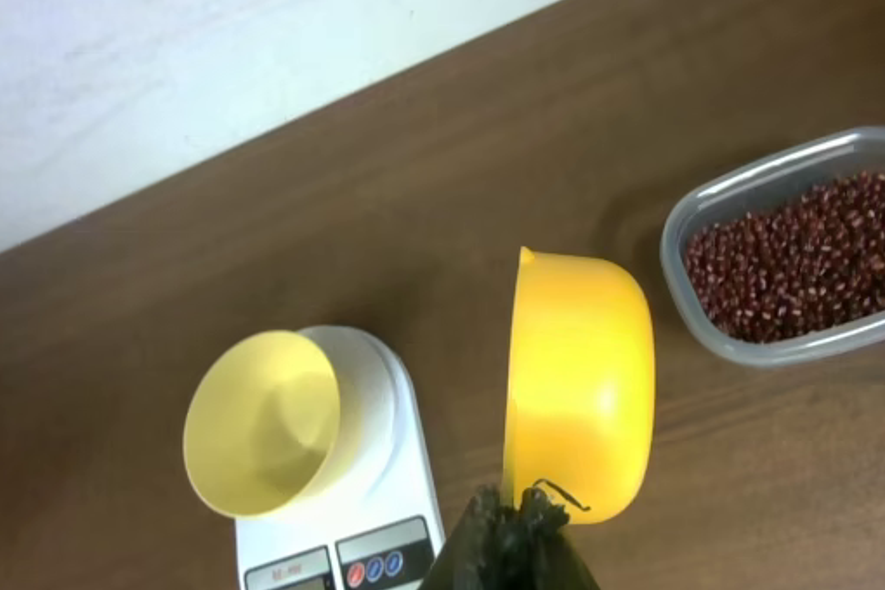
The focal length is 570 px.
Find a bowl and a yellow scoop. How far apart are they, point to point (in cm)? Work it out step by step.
Bowl: at (757, 188), depth ≈ 34.7 cm
Yellow scoop: at (264, 410), depth ≈ 40.9 cm
Difference in the image plane ≈ 36.4 cm
Depth difference = 40.9 − 34.7 = 6.2 cm
Straight-line distance = √(difference in the image plane² + depth difference²) = √(36.4² + 6.2²) = 36.9 cm
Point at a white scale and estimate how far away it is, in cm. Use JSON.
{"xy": [337, 557], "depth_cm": 37.8}
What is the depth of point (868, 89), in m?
0.42
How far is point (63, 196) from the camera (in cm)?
59.7
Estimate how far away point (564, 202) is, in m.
0.45
